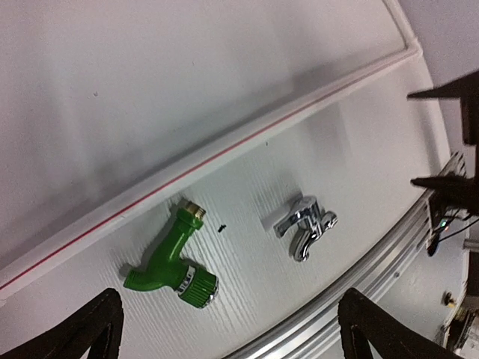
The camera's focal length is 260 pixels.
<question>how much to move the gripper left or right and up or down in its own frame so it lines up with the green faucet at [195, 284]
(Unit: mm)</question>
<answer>left: 34, down: 93</answer>
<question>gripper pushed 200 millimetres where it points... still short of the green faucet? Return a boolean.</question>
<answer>false</answer>
